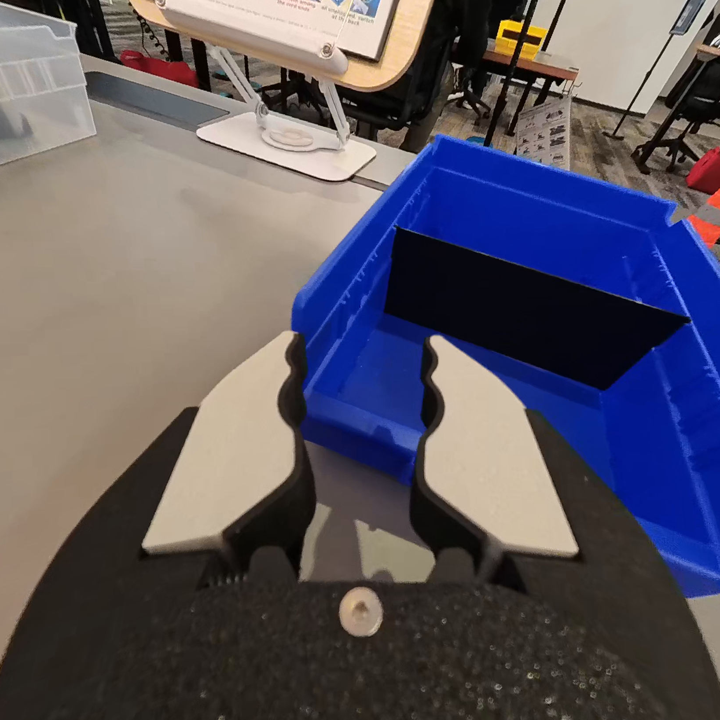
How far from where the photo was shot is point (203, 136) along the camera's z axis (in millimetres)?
490

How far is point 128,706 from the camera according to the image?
0.04 metres

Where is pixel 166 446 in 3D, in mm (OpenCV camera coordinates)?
(-43, 19, 79)

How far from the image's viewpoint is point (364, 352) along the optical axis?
26.5cm

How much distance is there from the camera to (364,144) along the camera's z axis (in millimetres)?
586

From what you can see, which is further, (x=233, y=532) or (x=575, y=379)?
(x=575, y=379)

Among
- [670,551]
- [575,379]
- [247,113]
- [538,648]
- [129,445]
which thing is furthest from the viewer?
[247,113]

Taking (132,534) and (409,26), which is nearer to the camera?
(132,534)

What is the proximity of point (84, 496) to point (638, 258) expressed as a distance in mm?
426

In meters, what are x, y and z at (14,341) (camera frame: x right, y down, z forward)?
(-0.219, -0.011, 0.229)

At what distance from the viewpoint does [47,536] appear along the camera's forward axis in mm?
161

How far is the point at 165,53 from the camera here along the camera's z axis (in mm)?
2821

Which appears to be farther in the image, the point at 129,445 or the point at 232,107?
the point at 232,107

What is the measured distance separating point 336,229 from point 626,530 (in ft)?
1.23

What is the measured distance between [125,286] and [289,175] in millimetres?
271

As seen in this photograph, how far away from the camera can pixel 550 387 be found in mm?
269

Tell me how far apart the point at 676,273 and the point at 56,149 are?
0.61m

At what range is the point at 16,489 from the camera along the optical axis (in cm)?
17.2

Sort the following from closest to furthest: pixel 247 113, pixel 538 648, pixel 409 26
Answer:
1. pixel 538 648
2. pixel 409 26
3. pixel 247 113

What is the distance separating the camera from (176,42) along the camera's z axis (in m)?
2.50

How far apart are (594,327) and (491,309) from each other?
0.227 ft

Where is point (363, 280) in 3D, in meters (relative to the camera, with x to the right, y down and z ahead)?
(0.002, -0.047, 0.211)

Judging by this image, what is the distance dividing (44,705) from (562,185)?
39.8 centimetres
